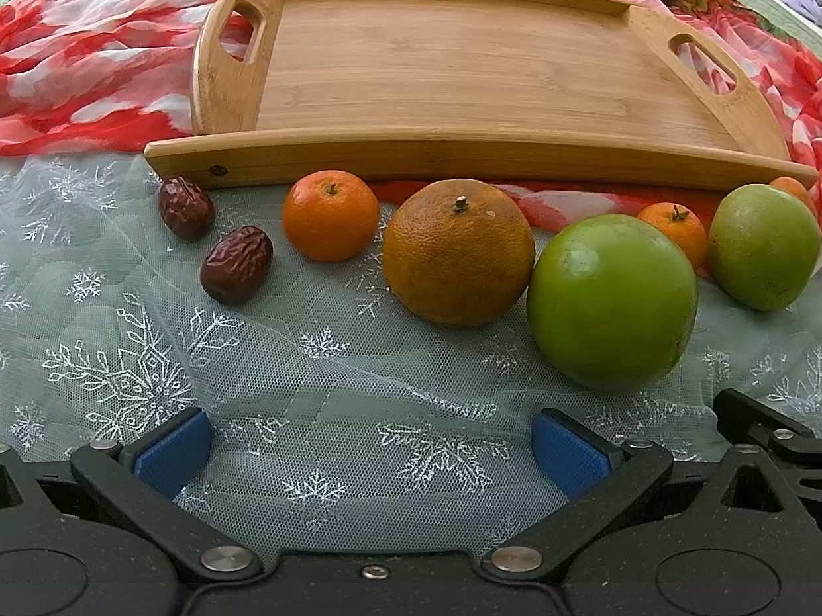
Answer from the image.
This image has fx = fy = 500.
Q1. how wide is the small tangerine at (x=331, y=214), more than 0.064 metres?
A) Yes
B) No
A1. B) No

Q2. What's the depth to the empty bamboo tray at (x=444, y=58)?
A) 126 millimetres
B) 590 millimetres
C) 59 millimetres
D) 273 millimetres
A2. D) 273 millimetres

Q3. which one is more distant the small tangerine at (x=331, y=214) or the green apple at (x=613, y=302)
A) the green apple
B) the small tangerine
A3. B) the small tangerine

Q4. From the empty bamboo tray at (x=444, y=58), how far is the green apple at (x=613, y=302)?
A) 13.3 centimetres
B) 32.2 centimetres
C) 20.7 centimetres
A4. C) 20.7 centimetres

